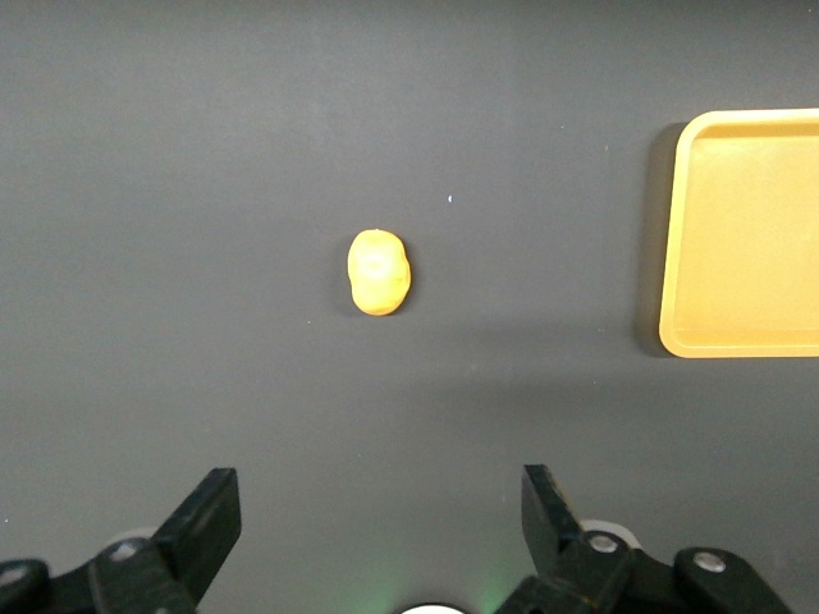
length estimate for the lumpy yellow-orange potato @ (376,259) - 9.4 centimetres
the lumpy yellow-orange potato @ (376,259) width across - 6.7 centimetres
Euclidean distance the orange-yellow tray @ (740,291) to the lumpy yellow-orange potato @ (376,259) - 41.5 centimetres
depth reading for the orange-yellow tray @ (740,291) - 56.2 centimetres
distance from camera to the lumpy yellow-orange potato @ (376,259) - 52.3 centimetres
